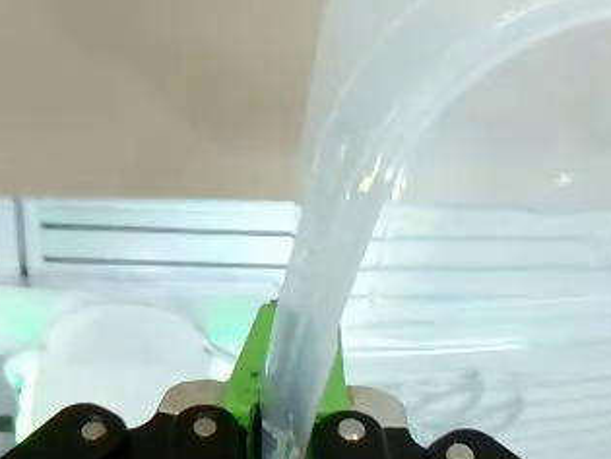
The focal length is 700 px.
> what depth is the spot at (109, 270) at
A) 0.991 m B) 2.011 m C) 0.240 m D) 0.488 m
D) 0.488 m
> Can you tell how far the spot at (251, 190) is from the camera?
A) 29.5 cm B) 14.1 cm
A) 29.5 cm
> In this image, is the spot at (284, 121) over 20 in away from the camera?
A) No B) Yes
A) No
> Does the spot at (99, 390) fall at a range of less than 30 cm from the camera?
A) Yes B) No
B) No
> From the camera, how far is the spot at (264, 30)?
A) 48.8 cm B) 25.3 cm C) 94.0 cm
B) 25.3 cm
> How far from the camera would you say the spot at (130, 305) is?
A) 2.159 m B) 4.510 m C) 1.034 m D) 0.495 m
D) 0.495 m
